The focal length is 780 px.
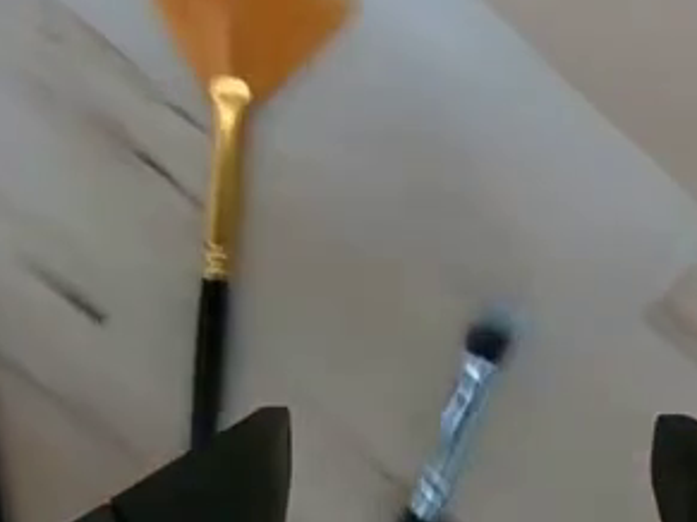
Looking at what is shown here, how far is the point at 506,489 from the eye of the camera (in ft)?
0.46

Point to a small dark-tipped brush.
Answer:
(446, 446)

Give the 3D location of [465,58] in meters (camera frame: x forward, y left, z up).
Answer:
(0.130, -0.020, 0.033)

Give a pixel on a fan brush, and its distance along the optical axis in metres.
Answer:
(235, 41), 0.130 metres

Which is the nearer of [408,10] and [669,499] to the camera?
[669,499]

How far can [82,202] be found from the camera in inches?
5.30

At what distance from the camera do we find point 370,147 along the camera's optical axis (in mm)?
132

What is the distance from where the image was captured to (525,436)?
5.42 inches

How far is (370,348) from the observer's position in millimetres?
137

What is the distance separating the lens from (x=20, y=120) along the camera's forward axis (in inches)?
5.25

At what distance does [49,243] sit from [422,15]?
0.07m

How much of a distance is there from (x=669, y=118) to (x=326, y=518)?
93 millimetres

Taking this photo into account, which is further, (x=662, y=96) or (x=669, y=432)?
(x=662, y=96)

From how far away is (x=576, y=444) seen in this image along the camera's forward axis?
0.451ft

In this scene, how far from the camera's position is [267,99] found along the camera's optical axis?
0.13 meters

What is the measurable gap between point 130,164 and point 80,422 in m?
0.05

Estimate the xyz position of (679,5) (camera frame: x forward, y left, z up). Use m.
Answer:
(0.127, -0.055, 0.042)

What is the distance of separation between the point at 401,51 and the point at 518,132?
0.93 inches
